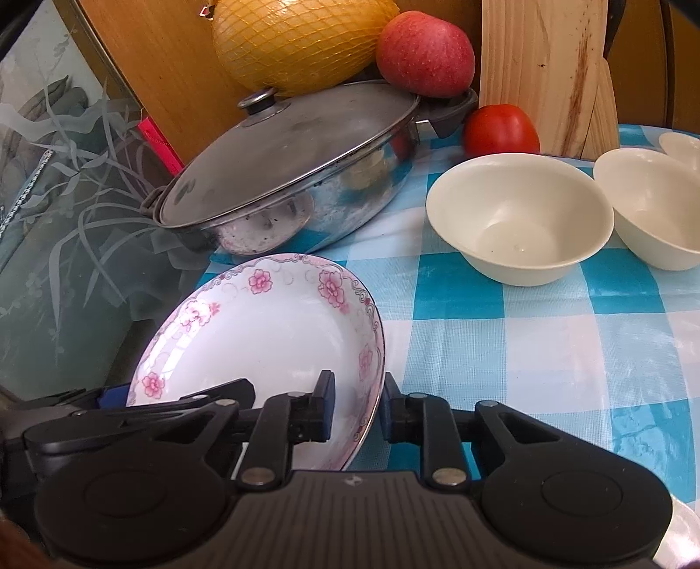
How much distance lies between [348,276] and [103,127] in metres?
0.669

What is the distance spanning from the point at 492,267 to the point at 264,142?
0.179 meters

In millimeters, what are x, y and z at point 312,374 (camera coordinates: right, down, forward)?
(-23, 40, 182)

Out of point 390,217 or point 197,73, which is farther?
point 197,73

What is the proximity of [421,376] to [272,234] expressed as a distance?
129 mm

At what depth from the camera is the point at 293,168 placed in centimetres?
18.6

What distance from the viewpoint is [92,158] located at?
1.442 feet

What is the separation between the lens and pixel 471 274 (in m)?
0.198

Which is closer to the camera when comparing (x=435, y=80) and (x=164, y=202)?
(x=435, y=80)

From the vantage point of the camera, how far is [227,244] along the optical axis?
215 mm

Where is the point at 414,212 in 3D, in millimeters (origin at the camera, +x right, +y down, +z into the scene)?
(50, -74, 255)

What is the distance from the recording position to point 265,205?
186 millimetres

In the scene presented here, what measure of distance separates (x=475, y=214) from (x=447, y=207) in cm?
2.6

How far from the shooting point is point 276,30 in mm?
175

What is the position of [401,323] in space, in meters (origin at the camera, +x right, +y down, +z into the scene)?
(0.029, 0.011, 0.193)

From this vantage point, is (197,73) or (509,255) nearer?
(509,255)

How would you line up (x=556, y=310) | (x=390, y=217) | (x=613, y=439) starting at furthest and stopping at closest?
1. (x=390, y=217)
2. (x=556, y=310)
3. (x=613, y=439)

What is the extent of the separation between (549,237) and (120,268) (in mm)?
701

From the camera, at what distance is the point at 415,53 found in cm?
18.1

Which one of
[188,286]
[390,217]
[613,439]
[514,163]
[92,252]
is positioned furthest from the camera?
[188,286]

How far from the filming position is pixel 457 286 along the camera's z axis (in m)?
0.196

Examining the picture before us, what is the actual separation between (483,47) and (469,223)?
0.563ft

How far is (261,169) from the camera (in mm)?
196
